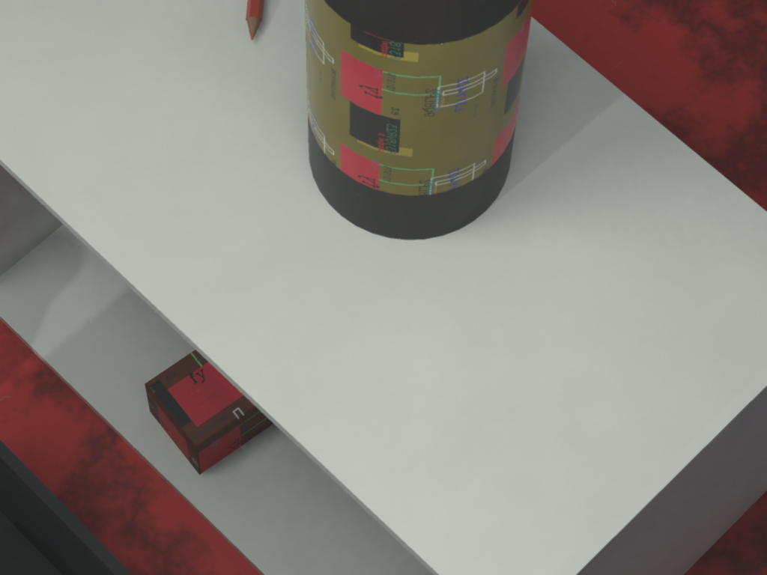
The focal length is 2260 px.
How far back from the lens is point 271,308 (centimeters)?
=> Approx. 94.5 cm.
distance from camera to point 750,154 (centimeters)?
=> Approx. 125.0 cm.
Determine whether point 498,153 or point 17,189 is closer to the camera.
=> Point 498,153.
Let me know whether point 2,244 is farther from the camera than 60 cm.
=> Yes.
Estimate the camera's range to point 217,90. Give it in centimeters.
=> Approx. 99.0 cm.
